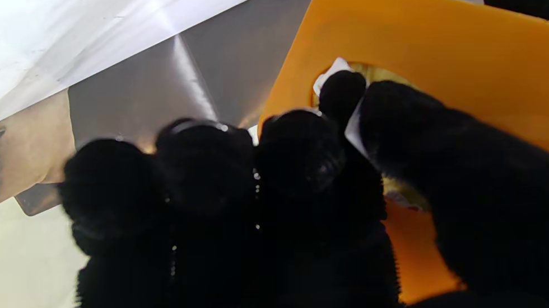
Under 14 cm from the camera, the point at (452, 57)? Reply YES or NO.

YES

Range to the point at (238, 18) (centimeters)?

46.6 cm

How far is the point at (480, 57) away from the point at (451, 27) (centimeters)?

1.2 cm

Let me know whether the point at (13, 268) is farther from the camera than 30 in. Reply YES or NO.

NO

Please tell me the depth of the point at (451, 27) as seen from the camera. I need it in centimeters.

8.7 cm

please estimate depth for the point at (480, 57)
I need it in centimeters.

8.4 cm

